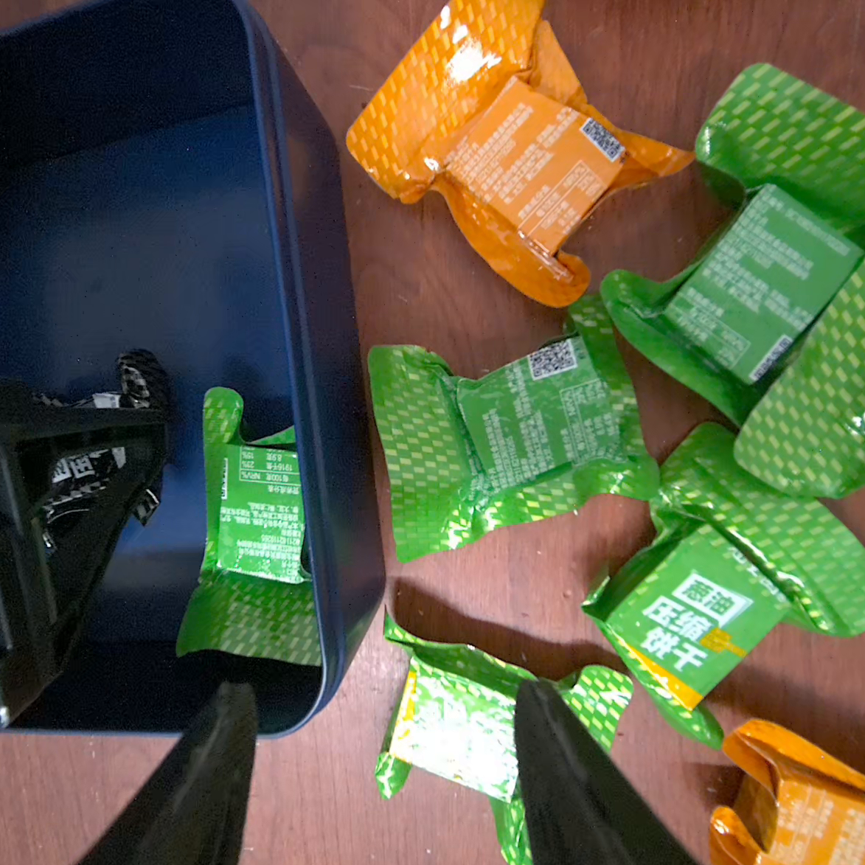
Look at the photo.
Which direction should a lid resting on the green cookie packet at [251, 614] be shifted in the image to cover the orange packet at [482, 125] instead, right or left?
right

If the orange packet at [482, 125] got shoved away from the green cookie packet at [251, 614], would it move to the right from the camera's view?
yes

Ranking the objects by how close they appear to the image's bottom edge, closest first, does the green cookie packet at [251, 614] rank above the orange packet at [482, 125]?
yes

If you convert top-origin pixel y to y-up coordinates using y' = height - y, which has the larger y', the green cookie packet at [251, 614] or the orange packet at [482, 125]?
the orange packet

